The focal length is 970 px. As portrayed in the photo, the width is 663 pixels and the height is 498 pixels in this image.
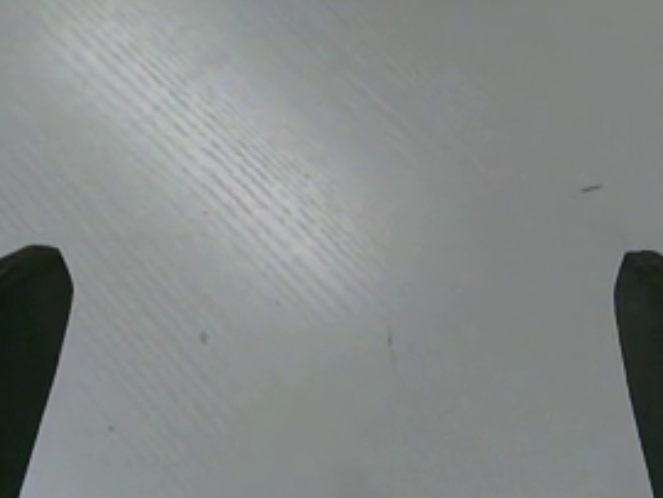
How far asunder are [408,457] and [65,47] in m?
0.22

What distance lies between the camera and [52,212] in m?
0.39

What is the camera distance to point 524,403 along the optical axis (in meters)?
0.36

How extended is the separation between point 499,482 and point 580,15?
0.609 ft

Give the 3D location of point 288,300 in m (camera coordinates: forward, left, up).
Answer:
(0.377, 0.016, -0.019)

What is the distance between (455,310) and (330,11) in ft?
0.44

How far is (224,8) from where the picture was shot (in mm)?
399

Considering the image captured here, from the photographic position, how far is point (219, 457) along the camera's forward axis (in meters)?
0.37

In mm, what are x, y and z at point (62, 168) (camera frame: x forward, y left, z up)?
(396, 109, 34)

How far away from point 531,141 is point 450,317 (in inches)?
3.02

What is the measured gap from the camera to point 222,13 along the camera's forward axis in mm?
399

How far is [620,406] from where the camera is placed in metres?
0.36

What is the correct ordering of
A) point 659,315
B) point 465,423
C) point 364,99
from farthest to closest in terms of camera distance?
point 364,99 > point 465,423 > point 659,315

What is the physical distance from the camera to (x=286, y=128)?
0.39 metres

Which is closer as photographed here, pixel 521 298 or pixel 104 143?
pixel 521 298

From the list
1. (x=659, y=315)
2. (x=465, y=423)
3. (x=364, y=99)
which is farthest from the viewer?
(x=364, y=99)

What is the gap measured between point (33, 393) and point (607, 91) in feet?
0.96

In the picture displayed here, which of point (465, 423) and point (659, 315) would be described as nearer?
point (659, 315)

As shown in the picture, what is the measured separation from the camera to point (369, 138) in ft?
1.26

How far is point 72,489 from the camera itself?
375mm

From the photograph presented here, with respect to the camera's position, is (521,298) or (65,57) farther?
(65,57)

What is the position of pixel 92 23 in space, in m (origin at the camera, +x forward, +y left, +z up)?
(0.404, 0.101, 0.096)

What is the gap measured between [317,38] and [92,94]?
0.316 ft
